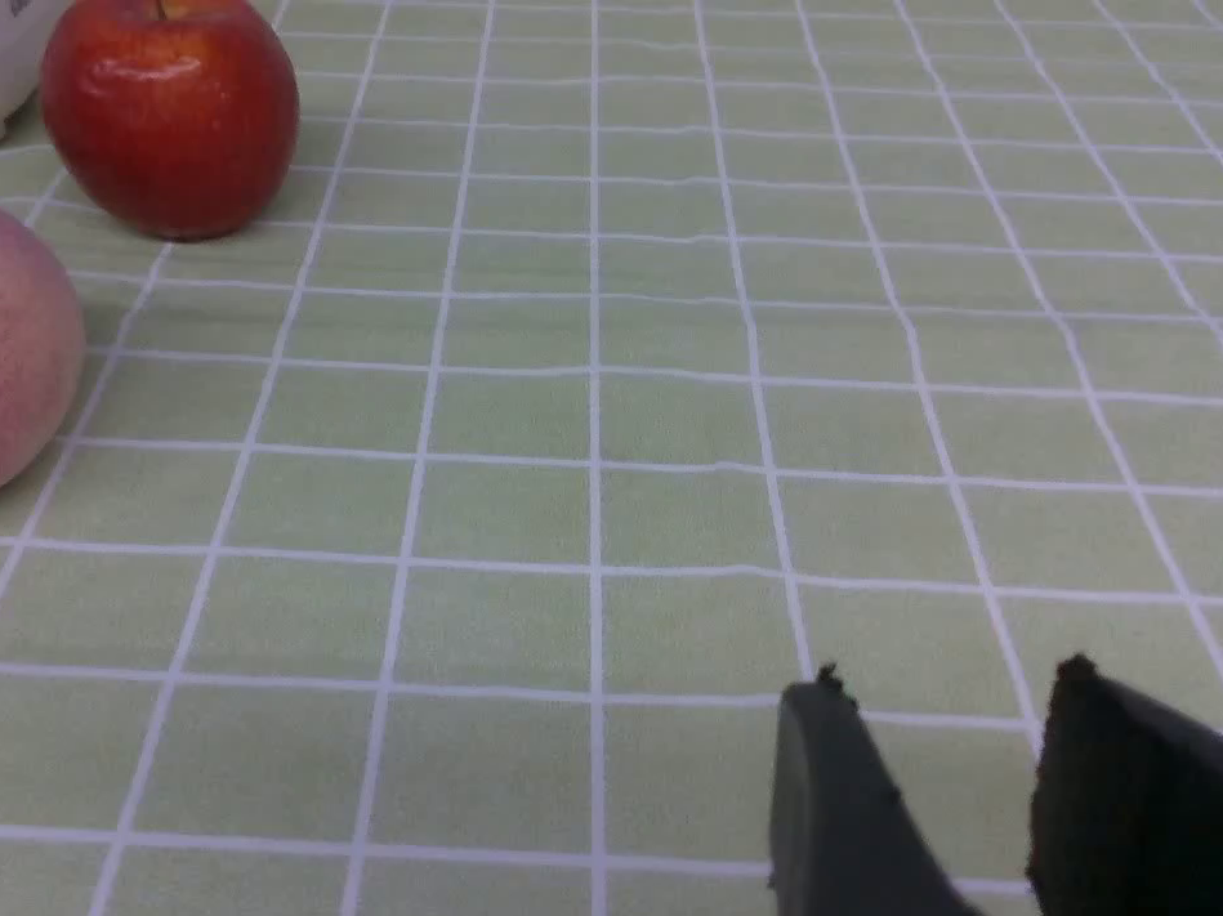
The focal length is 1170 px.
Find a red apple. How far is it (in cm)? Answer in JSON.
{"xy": [166, 94], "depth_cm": 34.9}
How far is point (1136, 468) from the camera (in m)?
0.318
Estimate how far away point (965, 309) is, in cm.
37.2
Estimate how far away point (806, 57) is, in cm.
50.8
